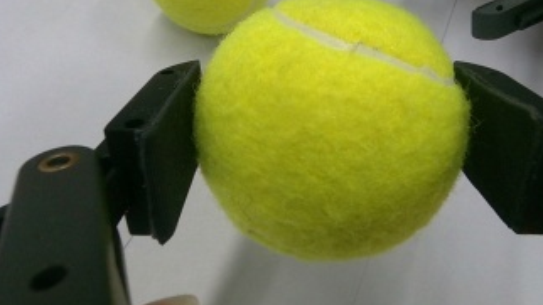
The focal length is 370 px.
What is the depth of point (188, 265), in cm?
14.4
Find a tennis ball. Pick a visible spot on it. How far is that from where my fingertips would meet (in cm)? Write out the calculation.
Where the fingertips would meet: pixel (334, 124), depth ≈ 11.2 cm
Tennis ball: pixel (333, 113), depth ≈ 7.5 cm
Forward = object depth - fingertip depth = 7.5 - 11.2 = -3.7 cm
Right of the fingertips ≈ -0.3 cm
Down from the fingertips ≈ -0.3 cm
Distance = √(forward² + right² + down²) = √((-3.7)² + (-0.3)² + (-0.3)²) = 3.7 cm
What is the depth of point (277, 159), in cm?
7.9
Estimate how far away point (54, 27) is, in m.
0.195
